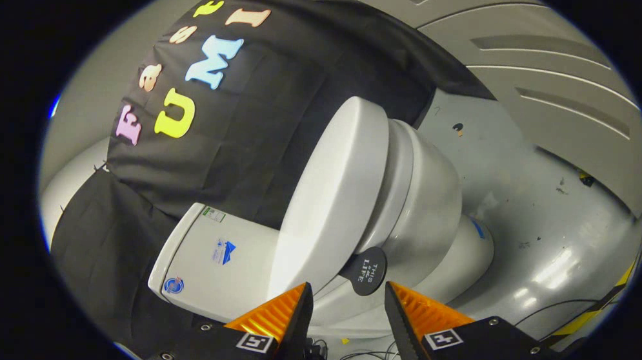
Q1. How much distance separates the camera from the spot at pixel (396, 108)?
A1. That's 94.2 cm.

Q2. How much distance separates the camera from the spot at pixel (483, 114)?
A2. That's 53.4 cm.

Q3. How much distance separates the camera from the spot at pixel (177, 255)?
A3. That's 37.4 cm.

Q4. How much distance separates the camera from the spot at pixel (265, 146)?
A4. That's 102.5 cm.

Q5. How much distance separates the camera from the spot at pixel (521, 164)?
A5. That's 35.5 cm.

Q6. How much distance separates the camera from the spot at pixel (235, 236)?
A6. That's 50.5 cm.

